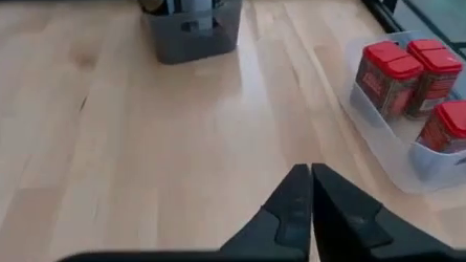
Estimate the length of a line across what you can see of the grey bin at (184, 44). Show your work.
True size ≈ 12.8 cm
Edge pixels: (153, 43), (240, 15)
Apparent size = √((240 − 153)² + (43 − 15)²) = 91 px
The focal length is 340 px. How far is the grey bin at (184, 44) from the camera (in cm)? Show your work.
Distance = focal length × true size ÷ apparent size = 340 × 12.8 ÷ 91 = 47.8 cm
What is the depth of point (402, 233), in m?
0.063
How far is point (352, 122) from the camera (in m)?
0.446
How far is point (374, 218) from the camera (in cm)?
6.9
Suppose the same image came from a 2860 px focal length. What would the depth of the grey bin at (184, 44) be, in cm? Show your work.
Distance = focal length × true size ÷ apparent size = 2860 × 12.8 ÷ 91 = 402.3 cm
